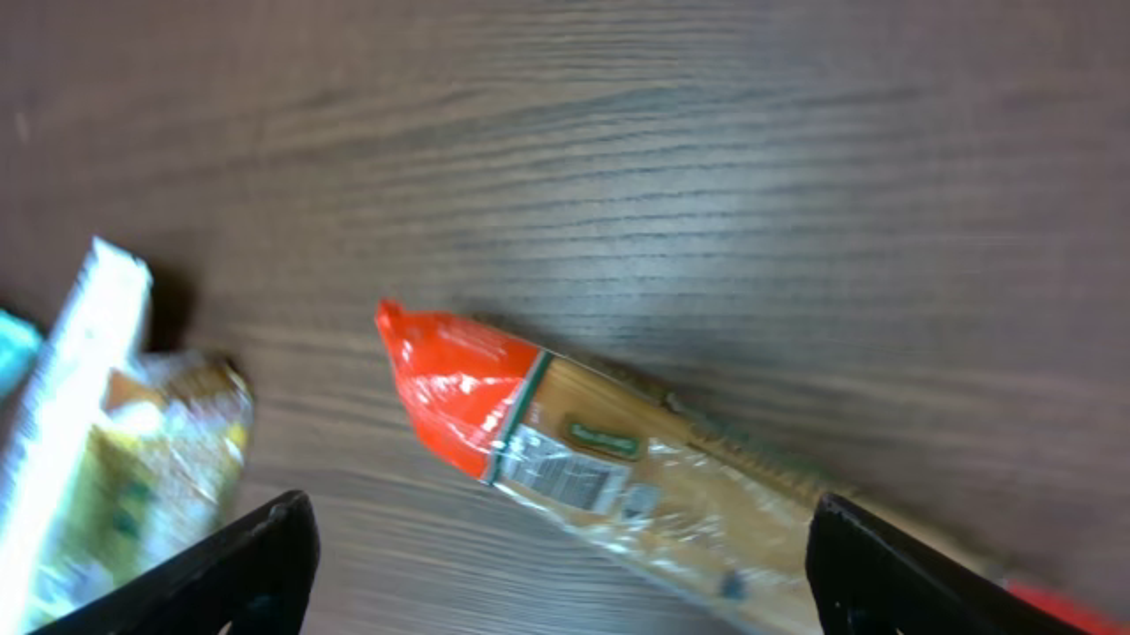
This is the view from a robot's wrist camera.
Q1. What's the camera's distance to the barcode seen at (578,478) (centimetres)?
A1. 21.1 cm

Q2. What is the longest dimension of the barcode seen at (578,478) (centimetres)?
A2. 4.3 cm

